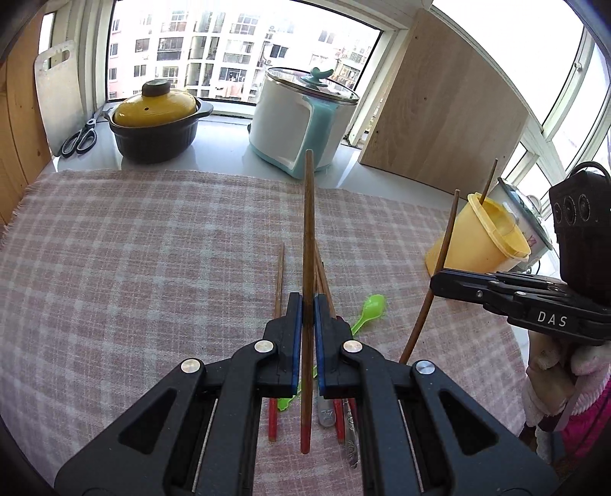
Query: What is the distance between the camera and the metal fork handle at (x=324, y=411)?
Result: Estimated at 17.5 centimeters.
Query: What is the distance between the camera and the table at (x=115, y=247)?
Result: Estimated at 20.4 centimeters.
Query: What is the distance between the camera and the pink checked cloth at (x=134, y=266)?
Result: Estimated at 20.3 centimeters.
